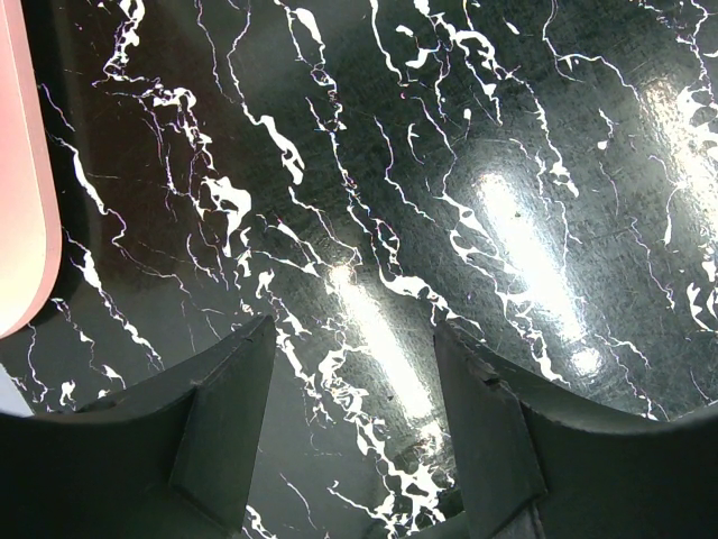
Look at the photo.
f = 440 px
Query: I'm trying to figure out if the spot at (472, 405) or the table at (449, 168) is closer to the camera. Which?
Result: the spot at (472, 405)
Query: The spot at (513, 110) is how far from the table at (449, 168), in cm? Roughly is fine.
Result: 6 cm
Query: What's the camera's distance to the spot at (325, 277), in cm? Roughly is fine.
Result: 31 cm
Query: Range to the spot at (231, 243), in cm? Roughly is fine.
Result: 32 cm
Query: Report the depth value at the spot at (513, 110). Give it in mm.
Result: 286 mm
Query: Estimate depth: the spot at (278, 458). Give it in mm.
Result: 339 mm
